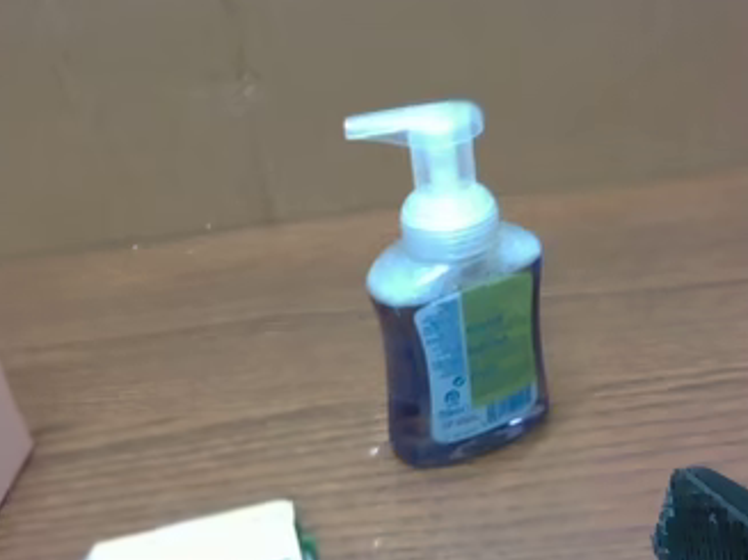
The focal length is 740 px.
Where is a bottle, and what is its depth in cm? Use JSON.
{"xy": [456, 275], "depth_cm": 31.7}
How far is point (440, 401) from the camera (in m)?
0.341
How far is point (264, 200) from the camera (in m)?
0.644
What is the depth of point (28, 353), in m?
0.526
